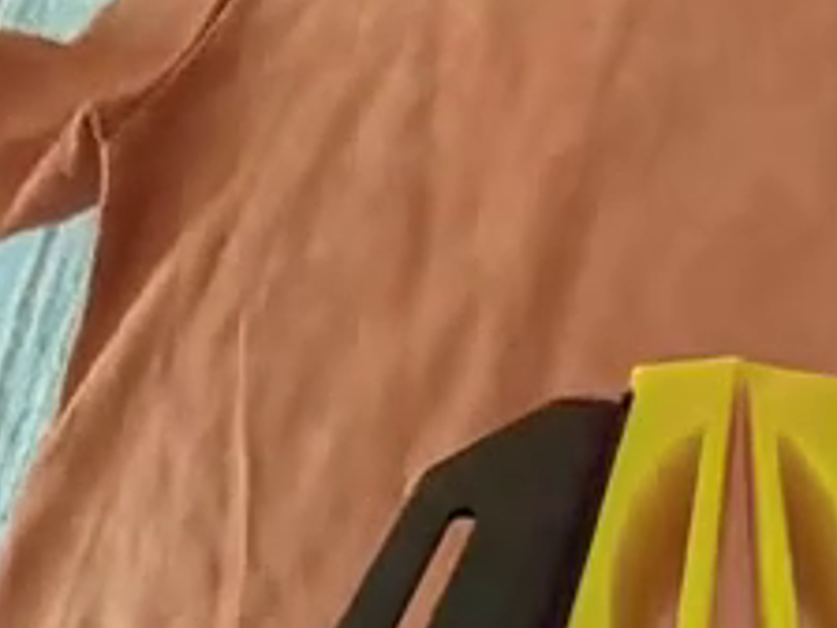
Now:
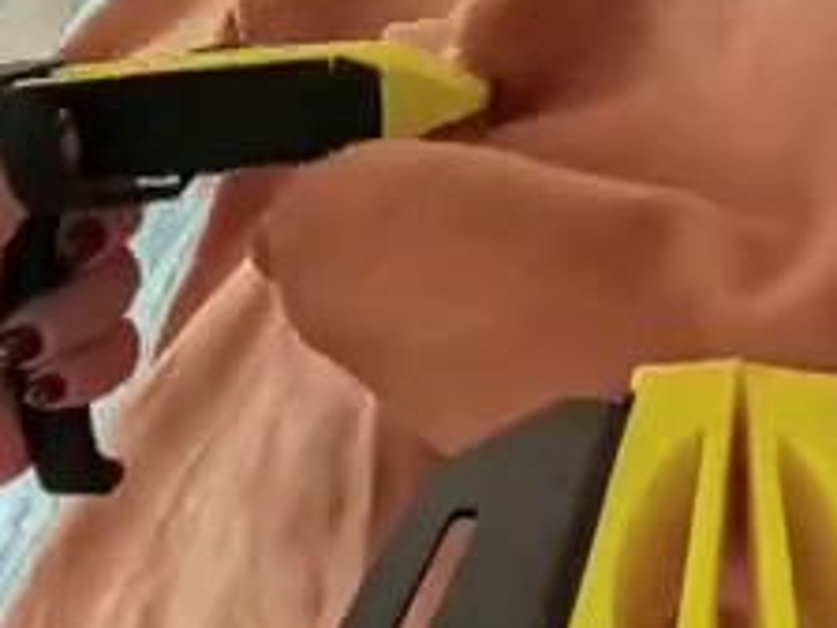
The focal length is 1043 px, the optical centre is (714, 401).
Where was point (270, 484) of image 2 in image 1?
[169, 495]
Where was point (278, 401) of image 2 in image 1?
[166, 428]
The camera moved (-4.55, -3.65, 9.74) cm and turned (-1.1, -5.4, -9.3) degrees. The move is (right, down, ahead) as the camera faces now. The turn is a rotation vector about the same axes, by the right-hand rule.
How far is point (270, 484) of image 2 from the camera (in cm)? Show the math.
Match in image 1: (169, 495)
Lens distortion: too large to triangulate
Depth by eye ≈ 38.3 cm
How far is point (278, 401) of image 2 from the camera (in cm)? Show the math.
Match in image 1: (166, 428)
Lens distortion: too large to triangulate
Depth by eye ≈ 40.0 cm
